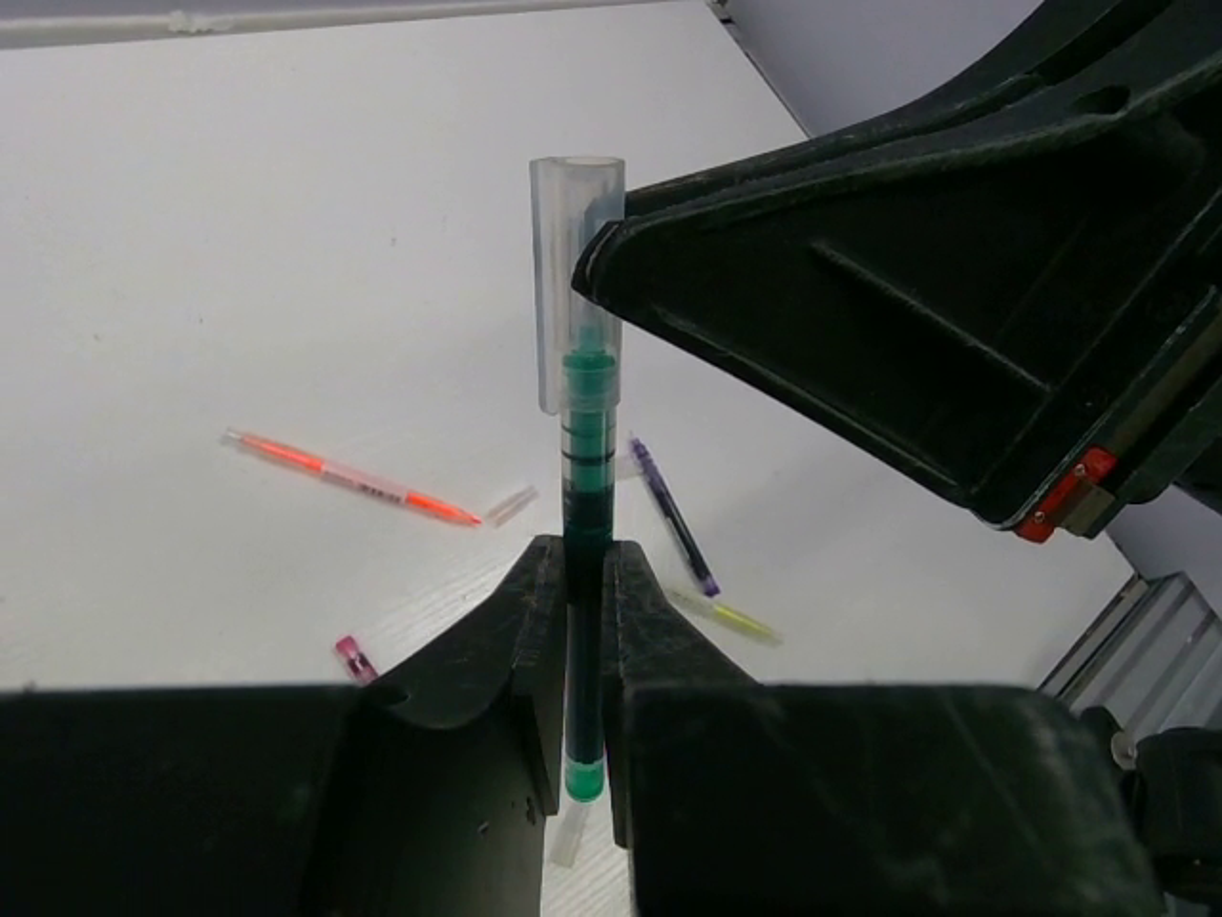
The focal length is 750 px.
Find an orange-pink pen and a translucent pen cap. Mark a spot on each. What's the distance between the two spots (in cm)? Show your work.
Orange-pink pen: pixel (273, 449), depth ≈ 40.8 cm
Translucent pen cap: pixel (575, 191), depth ≈ 12.1 cm
Difference in the image plane ≈ 18.5 cm
Depth difference = 40.8 - 12.1 = 28.7 cm
Distance = sqrt(difference in the image plane^2 + depth difference^2) = sqrt(18.5^2 + 28.7^2) = 34.1 cm
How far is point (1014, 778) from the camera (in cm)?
3.1
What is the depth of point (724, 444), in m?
0.536
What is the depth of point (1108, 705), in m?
0.576
